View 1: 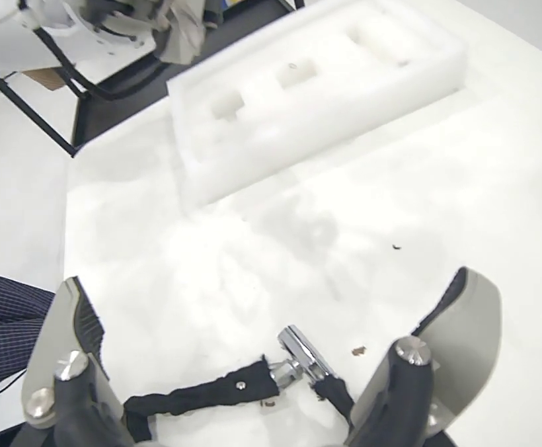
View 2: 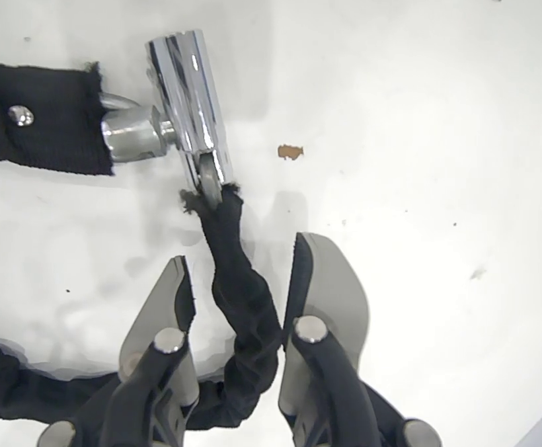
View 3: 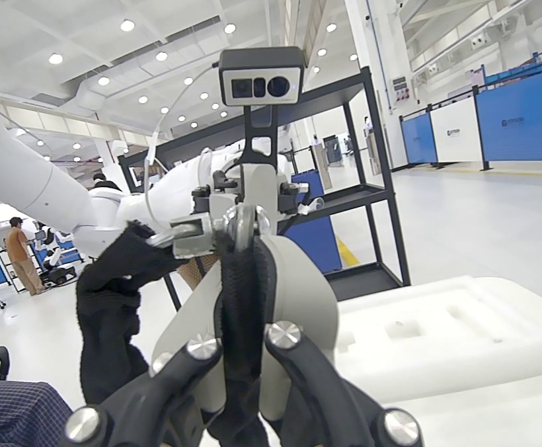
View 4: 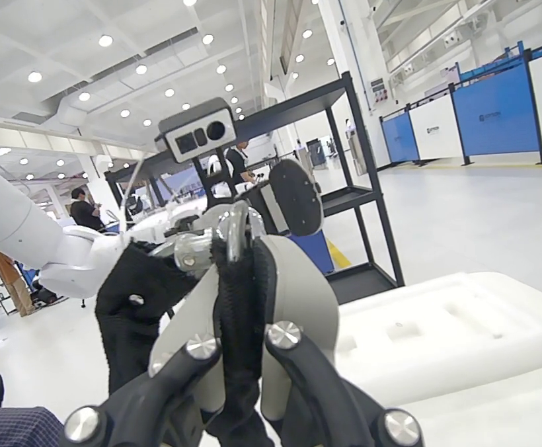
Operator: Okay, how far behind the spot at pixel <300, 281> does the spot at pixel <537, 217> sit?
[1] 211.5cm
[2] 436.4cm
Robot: 1
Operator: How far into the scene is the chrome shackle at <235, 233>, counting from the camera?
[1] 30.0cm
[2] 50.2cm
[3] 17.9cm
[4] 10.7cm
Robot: 4
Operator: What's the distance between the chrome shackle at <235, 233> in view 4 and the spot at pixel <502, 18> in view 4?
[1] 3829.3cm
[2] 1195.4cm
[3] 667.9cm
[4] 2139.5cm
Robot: 3
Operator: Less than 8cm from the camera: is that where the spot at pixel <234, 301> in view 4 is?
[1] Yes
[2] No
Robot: 2
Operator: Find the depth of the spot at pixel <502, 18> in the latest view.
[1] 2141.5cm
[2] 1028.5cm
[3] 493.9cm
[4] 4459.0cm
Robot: 3
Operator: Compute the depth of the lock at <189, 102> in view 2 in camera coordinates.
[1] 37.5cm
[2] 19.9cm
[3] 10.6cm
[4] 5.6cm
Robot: 3
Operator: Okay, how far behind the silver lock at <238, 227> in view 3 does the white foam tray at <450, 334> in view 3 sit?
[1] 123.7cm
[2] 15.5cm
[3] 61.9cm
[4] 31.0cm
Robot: 4
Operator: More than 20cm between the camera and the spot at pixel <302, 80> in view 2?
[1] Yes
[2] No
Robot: 2
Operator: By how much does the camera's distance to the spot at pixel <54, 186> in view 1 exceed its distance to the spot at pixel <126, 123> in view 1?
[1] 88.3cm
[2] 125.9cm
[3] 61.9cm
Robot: 2
